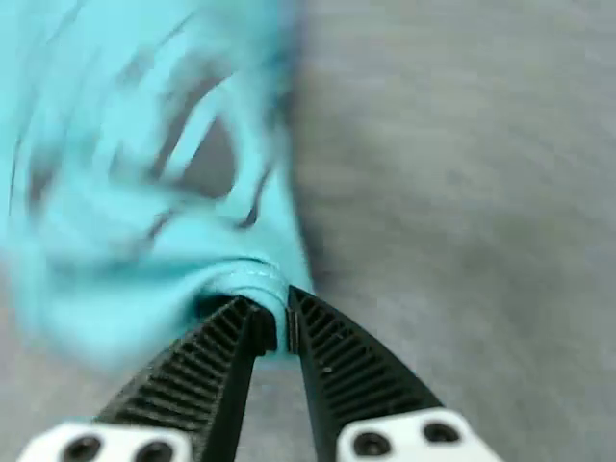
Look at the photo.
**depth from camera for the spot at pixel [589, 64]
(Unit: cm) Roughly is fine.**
30cm

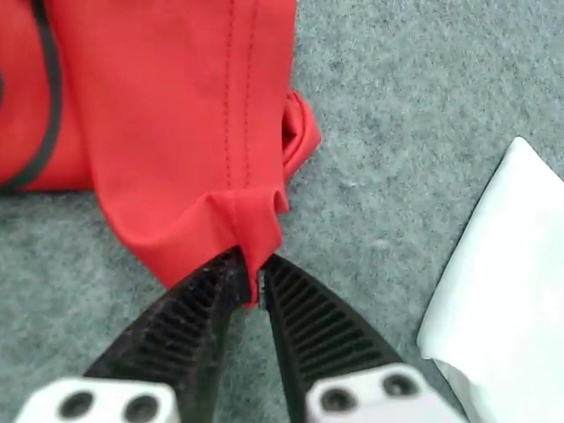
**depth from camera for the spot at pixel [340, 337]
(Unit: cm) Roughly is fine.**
9cm

